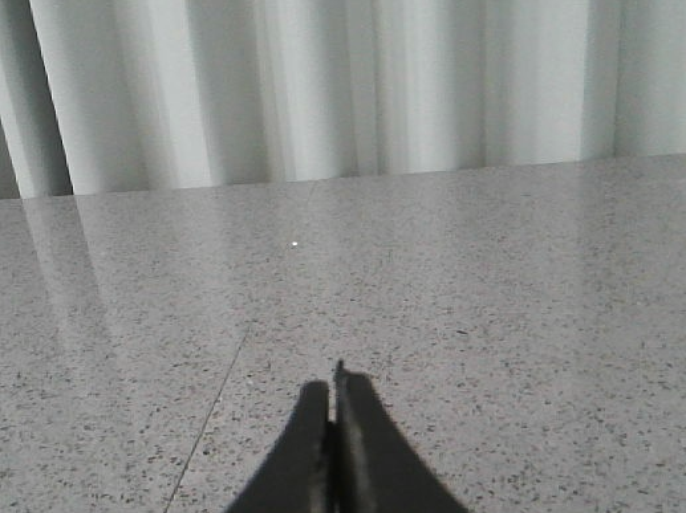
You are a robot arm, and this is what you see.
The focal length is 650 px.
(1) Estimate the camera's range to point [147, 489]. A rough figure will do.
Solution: 0.26 metres
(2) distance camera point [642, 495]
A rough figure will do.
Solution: 0.24 metres
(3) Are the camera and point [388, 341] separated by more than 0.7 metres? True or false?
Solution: false
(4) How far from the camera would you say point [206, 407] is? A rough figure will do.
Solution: 0.31 metres
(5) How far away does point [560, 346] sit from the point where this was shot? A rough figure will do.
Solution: 0.34 metres
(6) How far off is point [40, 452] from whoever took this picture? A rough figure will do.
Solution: 0.29 metres
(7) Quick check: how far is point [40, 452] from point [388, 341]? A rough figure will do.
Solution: 0.18 metres
